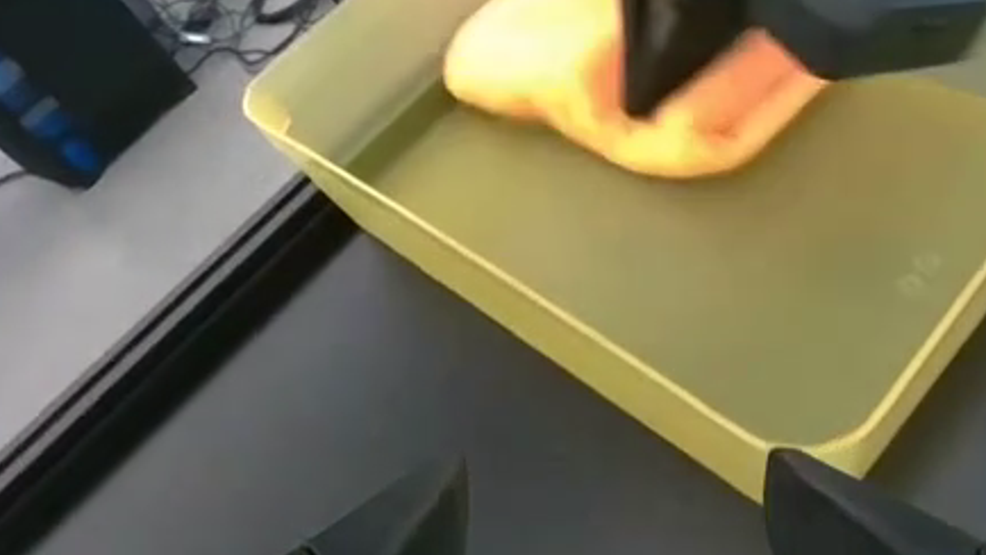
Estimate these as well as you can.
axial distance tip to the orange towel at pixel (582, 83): 20.6 centimeters
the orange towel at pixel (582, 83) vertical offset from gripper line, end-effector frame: Up by 5.9 centimeters
